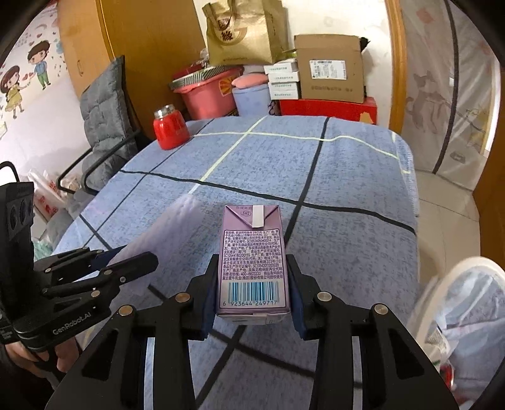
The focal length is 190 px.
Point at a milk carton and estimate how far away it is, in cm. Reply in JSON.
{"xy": [252, 262], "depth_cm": 10.0}
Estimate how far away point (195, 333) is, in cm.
6.3
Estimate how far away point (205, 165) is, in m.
0.323
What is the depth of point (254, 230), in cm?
11.3
